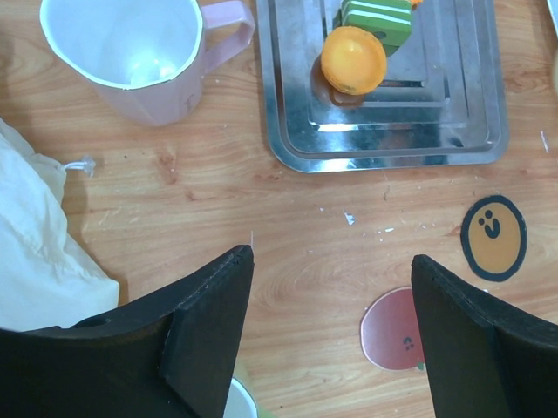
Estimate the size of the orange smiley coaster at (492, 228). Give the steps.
Actual size ≈ 9.0 cm
Edges: (481, 199), (508, 278)
Size in the image = sqrt((508 - 481)^2 + (278 - 199)^2) = 83 px
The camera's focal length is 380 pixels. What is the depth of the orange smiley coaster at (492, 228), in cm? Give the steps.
Depth = focal length * actual size / size in the image = 380 * 9.0 / 83 = 41.2 cm
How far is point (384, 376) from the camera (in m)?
0.357
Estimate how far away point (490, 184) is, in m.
0.405
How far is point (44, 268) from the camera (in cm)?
25.7
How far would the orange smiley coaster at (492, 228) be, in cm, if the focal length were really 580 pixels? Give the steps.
Depth = focal length * actual size / size in the image = 580 * 9.0 / 83 = 62.9 cm
